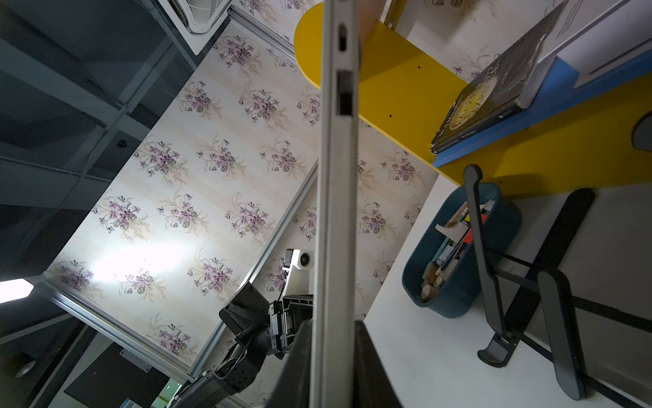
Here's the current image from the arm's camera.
Comparing point <474, 337> with point <538, 299>, the nearer to the camera is point <538, 299>.
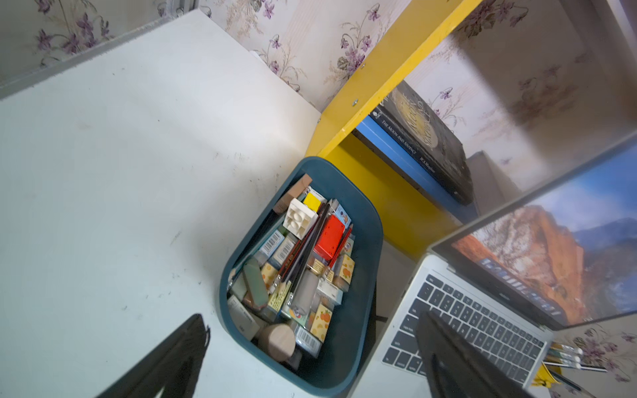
Comparing point <254, 384> with point <425, 109>, the nearer to the camera is point <254, 384>.
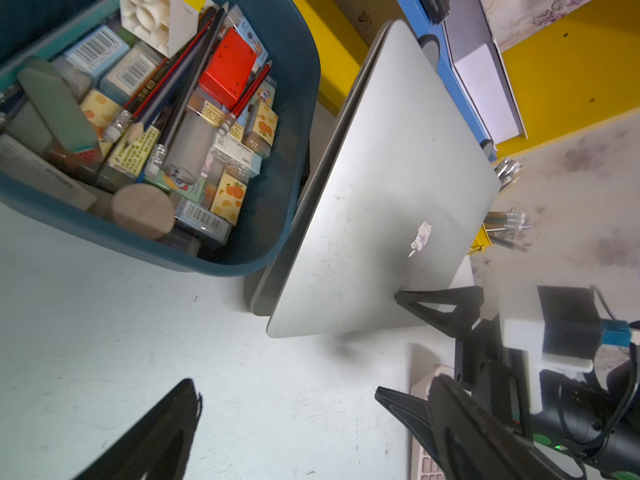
Comparing point <86, 369> with point <195, 445>, the nearer to the camera is point <86, 369>.
